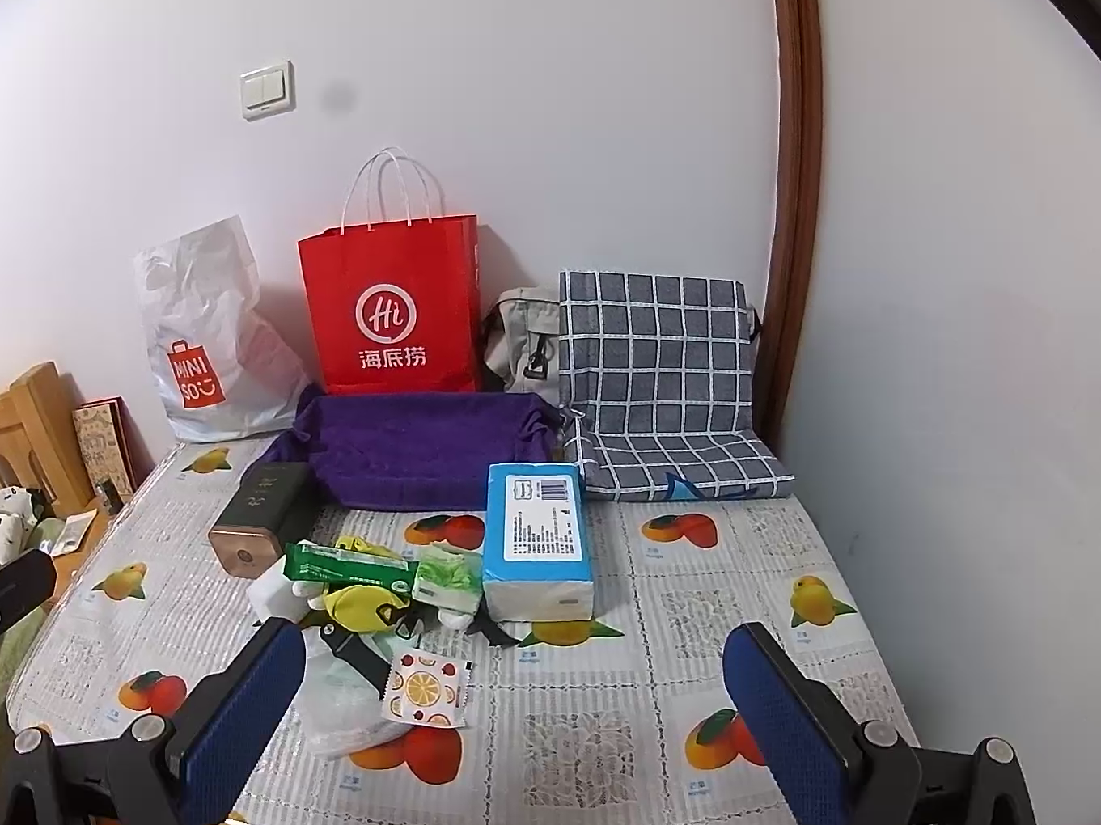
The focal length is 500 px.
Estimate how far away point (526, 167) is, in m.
0.62
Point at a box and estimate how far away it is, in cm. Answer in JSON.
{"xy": [538, 546], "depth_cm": 41.2}
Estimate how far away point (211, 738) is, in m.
0.07
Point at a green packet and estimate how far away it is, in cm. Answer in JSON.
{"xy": [327, 564], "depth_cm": 40.0}
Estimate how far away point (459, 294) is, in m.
0.62
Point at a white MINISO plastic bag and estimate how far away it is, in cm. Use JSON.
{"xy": [228, 378], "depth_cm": 58.6}
